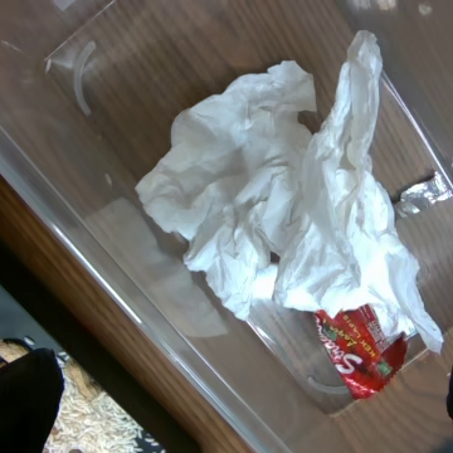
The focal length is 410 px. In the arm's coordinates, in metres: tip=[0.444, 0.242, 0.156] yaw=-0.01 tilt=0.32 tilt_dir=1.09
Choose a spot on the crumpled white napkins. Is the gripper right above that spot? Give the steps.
Crumpled white napkins: pixel (281, 239)
Going straight down, the gripper lands at: (222, 252)
Error right in the image: about 0.028 m
Error up in the image: about 0.009 m
Image right, in the arm's axes = (cos(yaw), sin(yaw)) = (cos(-0.01), sin(-0.01)) = (1.000, -0.010)
Image up, in the arm's axes = (-sin(yaw), cos(yaw)) = (0.010, 1.000)
Move = error right * image right + error up * image up = 0.028 * (1.000, -0.010) + 0.009 * (0.010, 1.000) = (0.028, 0.009) m
New position = tip + move = (0.444, 0.242) + (0.028, 0.009) = (0.472, 0.251) m
Distance to move = sqrt(0.028^2 + 0.009^2) = 0.029 m
Lined up (within 0.02 m)? 0.029 >= 0.02, so no
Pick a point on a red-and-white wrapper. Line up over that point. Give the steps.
Red-and-white wrapper: pixel (364, 355)
Going straight down, the gripper lands at: (222, 252)
Error right in the image: about 0.075 m
Error up in the image: about -0.055 m
Image right, in the arm's axes = (cos(yaw), sin(yaw)) = (cos(-0.01), sin(-0.01)) = (1.000, -0.010)
Image up, in the arm's axes = (-sin(yaw), cos(yaw)) = (0.010, 1.000)
Move = error right * image right + error up * image up = 0.075 * (1.000, -0.010) + (-0.055) * (0.010, 1.000) = (0.074, -0.056) m
New position = tip + move = (0.444, 0.242) + (0.074, -0.056) = (0.518, 0.186) m
Distance to move = sqrt(0.074^2 + (-0.056)^2) = 0.093 m
Lined up before the move (within 0.02 m)? 0.093 >= 0.02, so no
